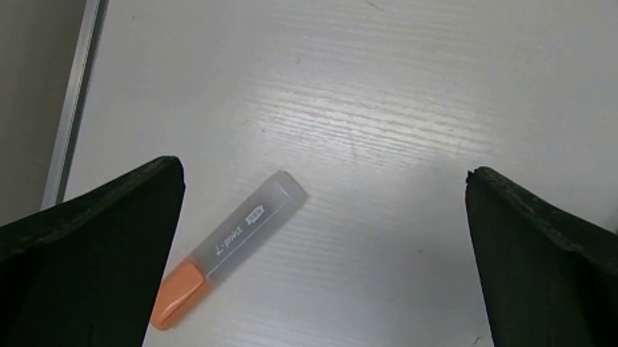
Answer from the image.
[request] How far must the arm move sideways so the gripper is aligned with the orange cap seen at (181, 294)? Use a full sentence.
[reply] I need to move sideways to line up with the orange cap seen at (181, 294), and the move is 8.5 centimeters to the left.
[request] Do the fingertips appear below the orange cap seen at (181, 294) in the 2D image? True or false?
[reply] False.
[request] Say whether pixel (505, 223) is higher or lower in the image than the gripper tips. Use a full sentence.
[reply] In the image, pixel (505, 223) appears lower than the gripper tips.
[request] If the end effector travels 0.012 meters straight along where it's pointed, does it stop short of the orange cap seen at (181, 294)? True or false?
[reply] true
